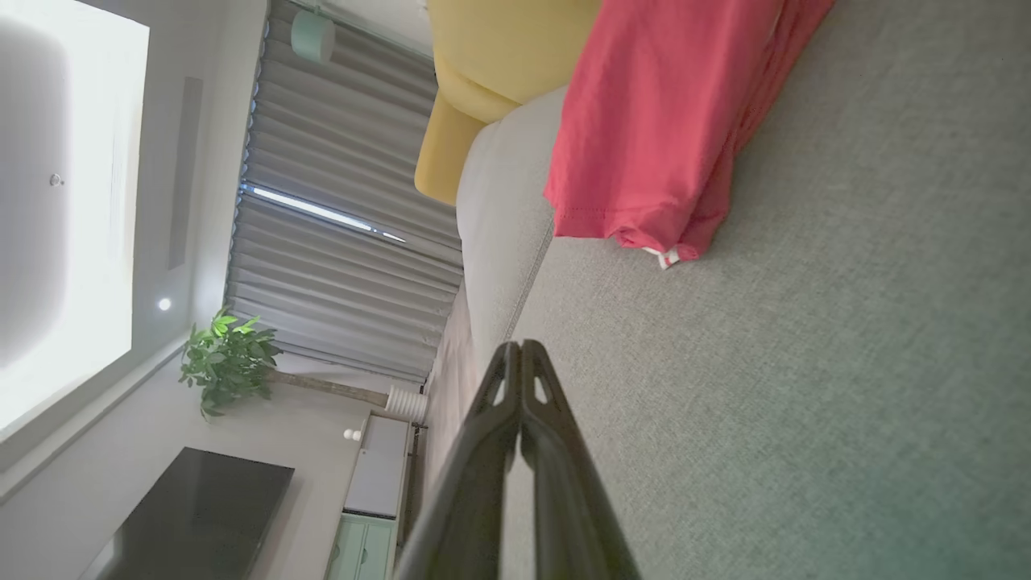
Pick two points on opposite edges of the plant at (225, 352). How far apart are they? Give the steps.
Real size ~ 66.3 cm
Edge pixels: (214, 318), (241, 397)
Size in pixels = sqrt((241 - 214)**2 + (397 - 318)**2) = 83 px
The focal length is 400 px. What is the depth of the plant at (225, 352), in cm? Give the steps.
Depth = focal length * real size / size in pixels = 400 * 66.3 / 83 = 319.5 cm
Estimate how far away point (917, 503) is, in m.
0.10
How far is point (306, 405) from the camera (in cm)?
339.0
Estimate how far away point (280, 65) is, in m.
2.99
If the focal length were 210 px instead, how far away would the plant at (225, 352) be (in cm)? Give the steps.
Depth = focal length * real size / size in pixels = 210 * 66.3 / 83 = 167.7 cm
